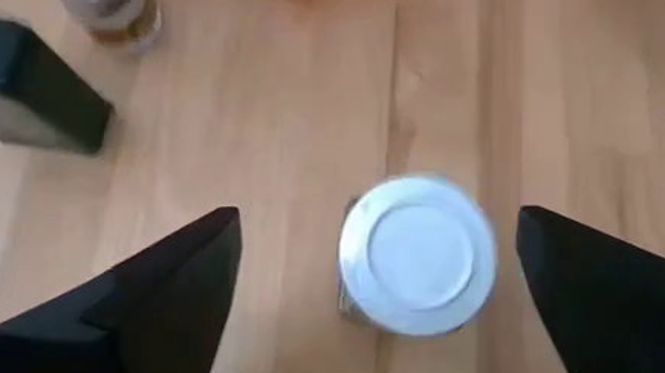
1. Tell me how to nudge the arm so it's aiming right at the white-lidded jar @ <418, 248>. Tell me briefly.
Shift it 15 mm right and 18 mm down.
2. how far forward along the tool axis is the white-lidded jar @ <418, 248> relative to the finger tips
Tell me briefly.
25 mm in the pointing direction.
